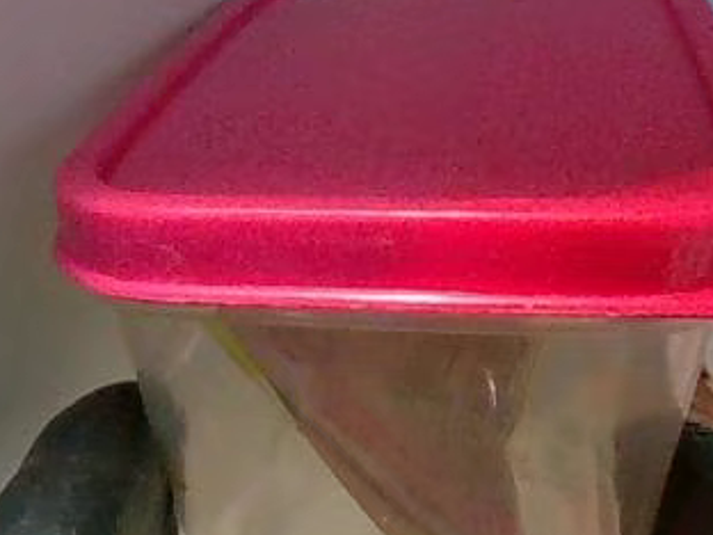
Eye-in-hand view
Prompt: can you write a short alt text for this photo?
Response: a see-through container with a pinkish-red lid, seen up close.

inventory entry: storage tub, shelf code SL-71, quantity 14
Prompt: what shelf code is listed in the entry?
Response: SL-71

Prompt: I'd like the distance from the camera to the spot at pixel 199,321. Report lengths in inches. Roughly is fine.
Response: 3

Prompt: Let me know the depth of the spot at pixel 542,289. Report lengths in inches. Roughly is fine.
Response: 3

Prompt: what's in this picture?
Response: a close-up of a clear plastic container with a bright pinkish-red lid, with dark rounded shapes on either side of it near the bottom.

